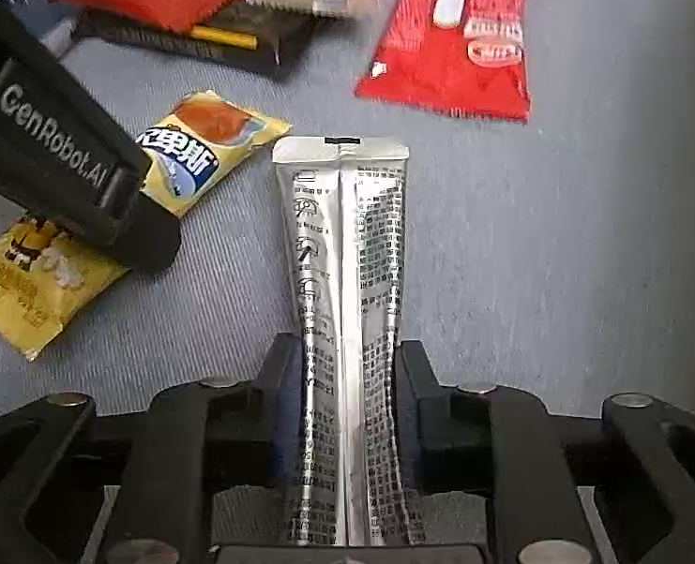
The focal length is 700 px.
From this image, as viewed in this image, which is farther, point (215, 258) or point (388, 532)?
point (215, 258)

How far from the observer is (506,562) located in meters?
0.06

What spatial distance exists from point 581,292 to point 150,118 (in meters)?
0.17

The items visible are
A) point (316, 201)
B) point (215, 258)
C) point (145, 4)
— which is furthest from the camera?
point (145, 4)

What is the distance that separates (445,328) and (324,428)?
7.6 centimetres

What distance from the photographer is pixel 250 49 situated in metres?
0.26

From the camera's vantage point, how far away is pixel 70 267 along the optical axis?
180 mm

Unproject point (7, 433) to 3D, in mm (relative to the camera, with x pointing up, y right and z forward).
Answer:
(-21, -43, 81)

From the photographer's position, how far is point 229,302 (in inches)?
8.15

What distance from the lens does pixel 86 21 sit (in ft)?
0.95

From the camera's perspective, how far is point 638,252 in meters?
0.21

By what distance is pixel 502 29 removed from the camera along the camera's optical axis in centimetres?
26.8

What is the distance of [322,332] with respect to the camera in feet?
0.49

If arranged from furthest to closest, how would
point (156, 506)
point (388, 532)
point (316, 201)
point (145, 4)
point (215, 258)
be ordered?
1. point (145, 4)
2. point (215, 258)
3. point (316, 201)
4. point (388, 532)
5. point (156, 506)

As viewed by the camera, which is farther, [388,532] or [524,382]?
[524,382]

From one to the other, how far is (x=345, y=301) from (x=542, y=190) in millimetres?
105

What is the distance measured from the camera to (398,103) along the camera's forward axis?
0.26 m

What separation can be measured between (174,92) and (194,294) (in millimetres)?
102

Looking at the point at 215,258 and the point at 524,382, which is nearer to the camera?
the point at 524,382

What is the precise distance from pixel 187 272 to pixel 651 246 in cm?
14.9

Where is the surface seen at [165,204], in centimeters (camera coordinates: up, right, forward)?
(2.2, -5.3, 20.0)

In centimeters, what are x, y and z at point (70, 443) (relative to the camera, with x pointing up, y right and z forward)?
(-2.1, -3.5, 8.2)

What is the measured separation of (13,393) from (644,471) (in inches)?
6.97
